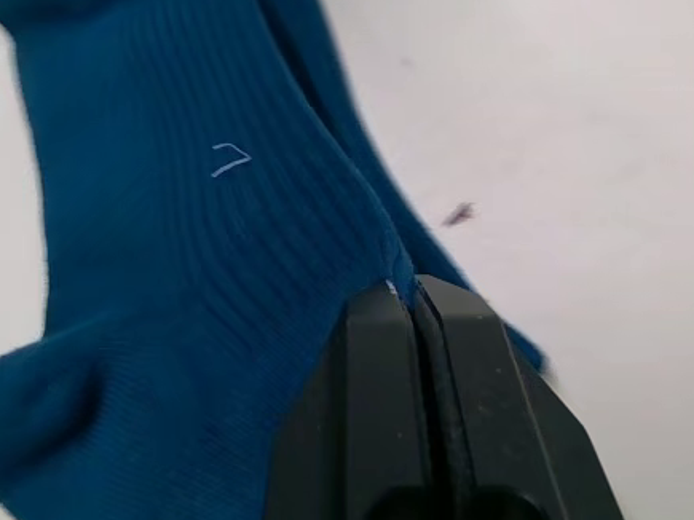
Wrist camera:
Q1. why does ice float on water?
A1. water expands as it freezes, so ice is less dense than liquid water.

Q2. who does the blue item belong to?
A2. i can't tell who owns it from the photo.

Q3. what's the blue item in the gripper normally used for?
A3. it looks like a sock, so it's for wearing on a foot to keep it warm and comfy.

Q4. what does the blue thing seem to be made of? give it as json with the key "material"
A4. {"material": "knit fabric"}

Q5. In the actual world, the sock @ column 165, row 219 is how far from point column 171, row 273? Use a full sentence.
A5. As the crow flies, the sock @ column 165, row 219 to point column 171, row 273 is 1.4 centimeters.

